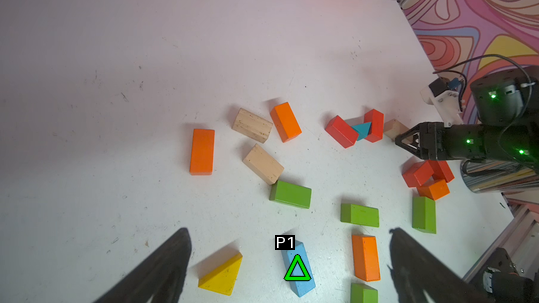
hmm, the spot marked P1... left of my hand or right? Right
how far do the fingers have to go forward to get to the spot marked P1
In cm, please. About 10.6cm
